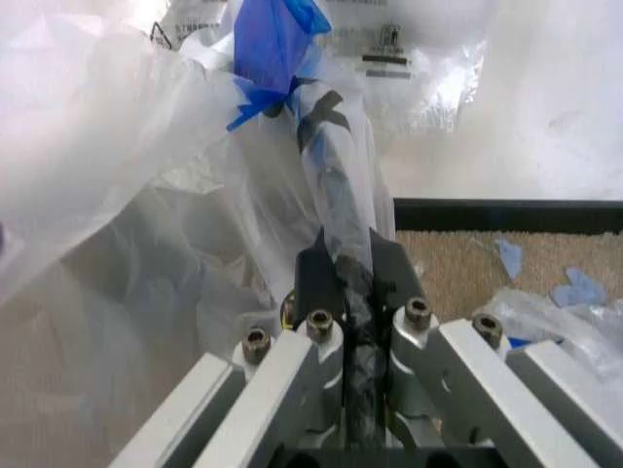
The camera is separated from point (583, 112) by 14.7 in.
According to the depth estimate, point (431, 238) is 19.4 in from the camera.
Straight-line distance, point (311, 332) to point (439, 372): 1.3 in.
